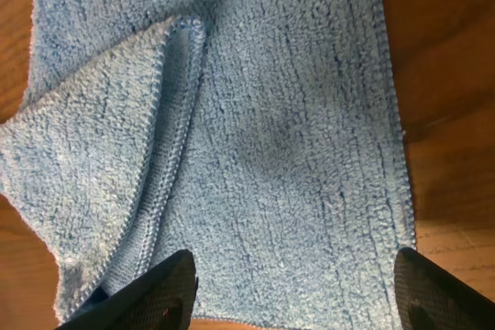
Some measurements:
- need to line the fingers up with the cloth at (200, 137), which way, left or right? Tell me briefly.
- Going by the photo, left.
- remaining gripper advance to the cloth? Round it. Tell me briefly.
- About 5 centimetres, forward only.
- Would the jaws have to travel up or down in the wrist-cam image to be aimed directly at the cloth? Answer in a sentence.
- The gripper should go up.
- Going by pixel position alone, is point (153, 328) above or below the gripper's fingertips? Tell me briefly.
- In the photo, point (153, 328) is below the gripper's fingertips.
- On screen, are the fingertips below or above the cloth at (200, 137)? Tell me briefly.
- In the picture, the fingertips are below the cloth at (200, 137).
